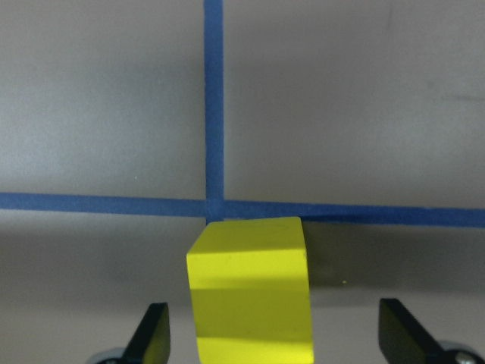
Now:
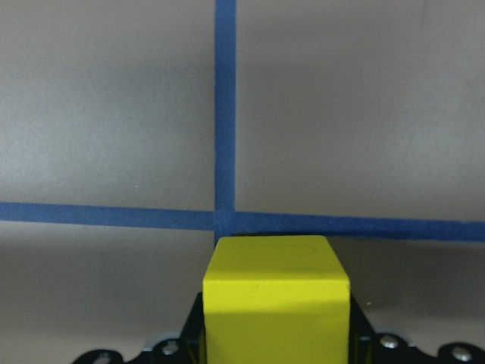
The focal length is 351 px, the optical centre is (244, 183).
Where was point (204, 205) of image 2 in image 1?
[196, 195]
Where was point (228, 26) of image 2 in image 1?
[216, 34]
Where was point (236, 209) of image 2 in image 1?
[224, 198]
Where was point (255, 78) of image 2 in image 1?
[241, 80]
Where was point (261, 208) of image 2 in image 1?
[247, 197]
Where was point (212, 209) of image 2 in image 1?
[203, 198]
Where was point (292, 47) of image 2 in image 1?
[273, 52]
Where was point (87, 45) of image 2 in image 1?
[90, 51]
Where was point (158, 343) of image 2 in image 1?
on the gripper
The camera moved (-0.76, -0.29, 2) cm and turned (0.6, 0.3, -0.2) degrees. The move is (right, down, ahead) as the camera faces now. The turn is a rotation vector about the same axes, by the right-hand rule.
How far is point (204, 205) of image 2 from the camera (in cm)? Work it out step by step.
In image 1: (196, 195)
Lens distortion: small
With the camera's turn undone = (196, 195) rotated by (-0.6, -0.3, 0.2) degrees = (194, 199)
Parallax in x = 194 - 204 = -10 px
Pixels from centre = 194 - 244 = -50 px
Depth = (focal length · move right - pixels from centre · move ahead) / parallax = (351 · (-0.76) - (-50) · 2) / (-10) = (-266.76 - (-100)) / (-10) = -166.76 / (-10) = 16.7 cm
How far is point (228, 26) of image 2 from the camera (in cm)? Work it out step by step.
In image 1: (216, 34)
Lens distortion: small
With the camera's turn undone = (216, 34) rotated by (-0.6, -0.3, 0.2) degrees = (215, 38)
Parallax in x = 215 - 228 = -13 px
Pixels from centre = 215 - 244 = -29 px
Depth = (focal length · move right - pixels from centre · move ahead) / parallax = (351 · (-0.76) - (-29) · 2) / (-13) = (-266.76 - (-58)) / (-13) = -208.76 / (-13) = 16.1 cm
